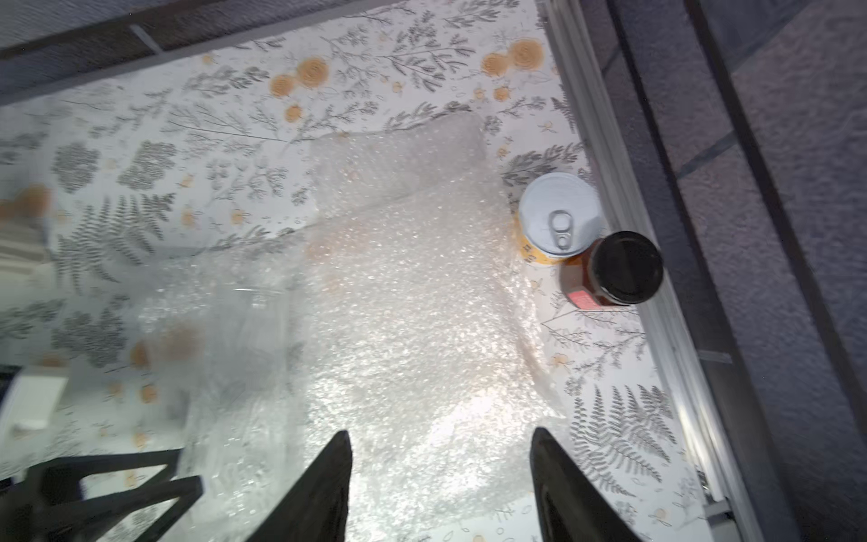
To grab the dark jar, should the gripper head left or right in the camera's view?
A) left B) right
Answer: B) right
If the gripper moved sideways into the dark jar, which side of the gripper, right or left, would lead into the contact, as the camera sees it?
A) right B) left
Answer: A) right
